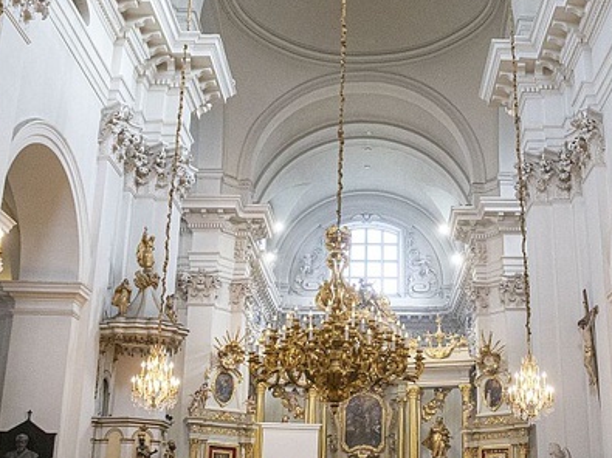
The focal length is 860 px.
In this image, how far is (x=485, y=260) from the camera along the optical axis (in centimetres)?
2182

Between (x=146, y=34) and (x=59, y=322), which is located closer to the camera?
(x=59, y=322)

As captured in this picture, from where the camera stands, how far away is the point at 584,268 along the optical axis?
12929mm

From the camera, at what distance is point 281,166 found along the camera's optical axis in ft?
85.3

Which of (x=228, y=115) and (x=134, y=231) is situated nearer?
(x=134, y=231)

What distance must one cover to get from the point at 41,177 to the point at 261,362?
4359 millimetres

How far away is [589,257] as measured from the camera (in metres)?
12.7

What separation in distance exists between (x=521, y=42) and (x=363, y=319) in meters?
7.39

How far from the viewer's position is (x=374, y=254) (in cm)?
3328

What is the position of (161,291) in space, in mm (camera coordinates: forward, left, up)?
(13270, 2190, -964)

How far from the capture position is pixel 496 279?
2113 cm

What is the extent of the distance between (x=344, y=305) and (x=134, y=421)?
4.80m

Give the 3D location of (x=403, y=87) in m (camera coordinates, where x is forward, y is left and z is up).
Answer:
(23.83, -2.73, 3.94)

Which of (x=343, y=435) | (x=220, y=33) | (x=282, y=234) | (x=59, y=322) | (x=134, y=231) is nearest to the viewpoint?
(x=59, y=322)

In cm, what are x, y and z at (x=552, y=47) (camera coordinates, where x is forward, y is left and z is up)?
(1375, -400, 296)

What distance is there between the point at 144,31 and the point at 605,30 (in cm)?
707

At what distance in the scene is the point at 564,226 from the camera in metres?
13.6

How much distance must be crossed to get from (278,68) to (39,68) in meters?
13.2

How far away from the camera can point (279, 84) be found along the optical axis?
76.8ft

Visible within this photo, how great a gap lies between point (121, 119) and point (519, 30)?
273 inches

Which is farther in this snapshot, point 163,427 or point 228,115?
point 228,115

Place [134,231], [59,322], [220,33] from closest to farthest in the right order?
[59,322]
[134,231]
[220,33]

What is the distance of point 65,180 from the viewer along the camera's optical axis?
1150 centimetres
